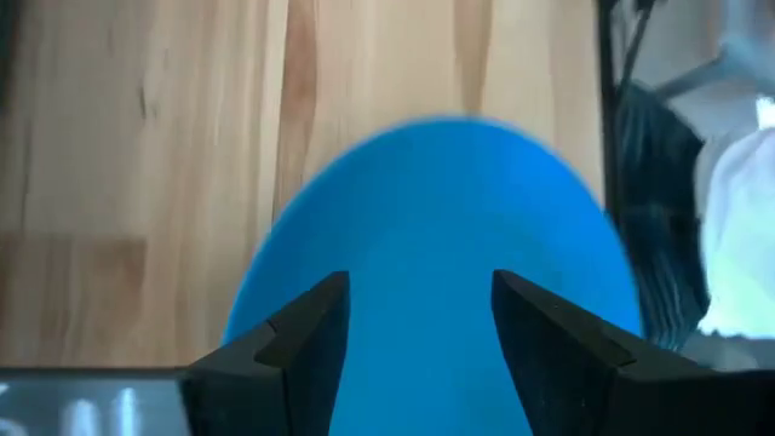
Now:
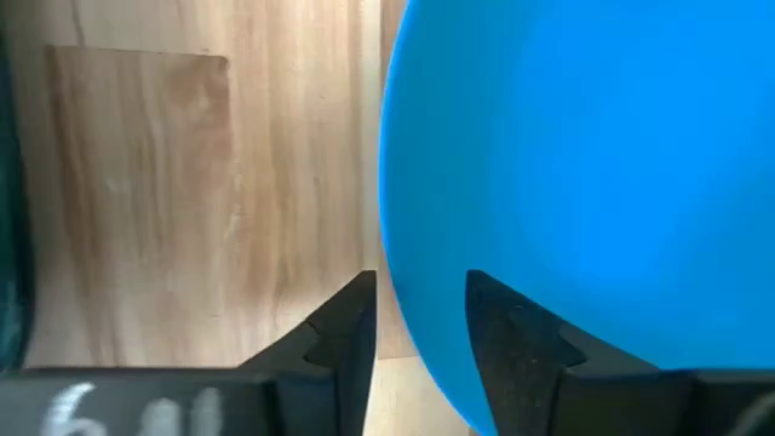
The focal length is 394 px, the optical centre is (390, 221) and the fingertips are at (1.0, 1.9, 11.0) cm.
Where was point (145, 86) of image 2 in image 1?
[72, 268]
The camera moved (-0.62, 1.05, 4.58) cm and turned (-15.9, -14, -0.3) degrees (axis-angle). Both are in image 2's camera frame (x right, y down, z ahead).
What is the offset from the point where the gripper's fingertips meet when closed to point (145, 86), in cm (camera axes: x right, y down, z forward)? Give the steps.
Match in image 1: (72, 268)
Lens distortion: small
With the camera's turn undone = (72, 268) rotated by (15.9, 14, 0.3) degrees = (206, 157)
Shift in y = 157 - 86 = 71 px
Pixels from centre = 157 - 221 = -64 px
Depth = (focal length × move down - pixels from centre × move ahead) / shift = (394 × 1.05 - (-64) × 4.58) / 71 = (413.7 - (-293.12)) / 71 = 706.82 / 71 = 10.0 cm
Right of the camera = (x - centre x) × depth / focal length = (145 - 390) × 10.0 / 394 = -6.2 cm
Down from the camera = (y - centre y) × depth / focal length = (86 - 221) × 10.0 / 394 = -3.4 cm
Offset = (right, down, depth) - fingertips = (-6.2, -3.4, 10.0) - (1.0, 1.9, 11.0) = (-7.2, -5.3, -1.0) cm
Is that point where the fingertips would close? no
